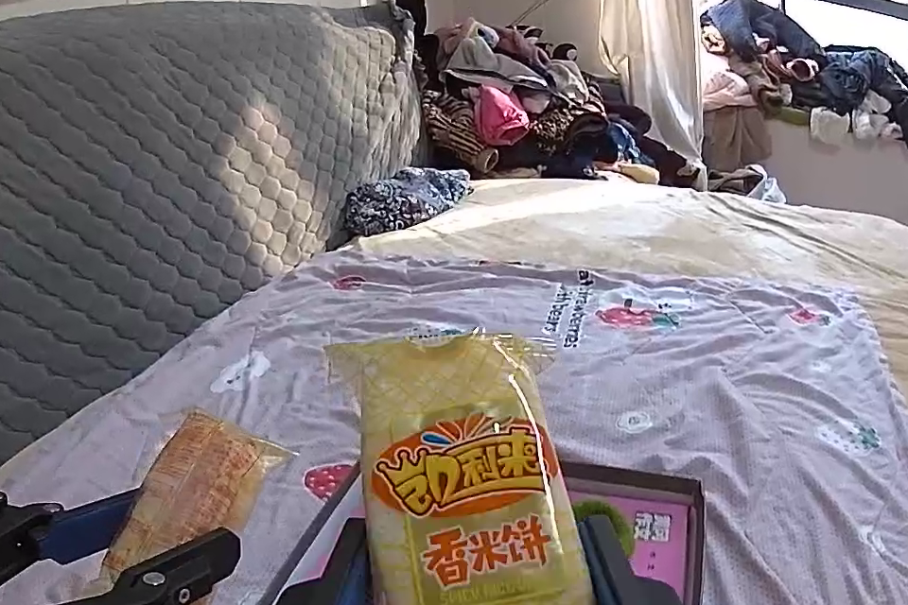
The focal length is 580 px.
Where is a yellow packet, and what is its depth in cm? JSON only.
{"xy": [478, 564], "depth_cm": 9.7}
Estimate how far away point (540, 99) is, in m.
1.77
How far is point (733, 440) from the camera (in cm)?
53.6
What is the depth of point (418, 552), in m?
0.10
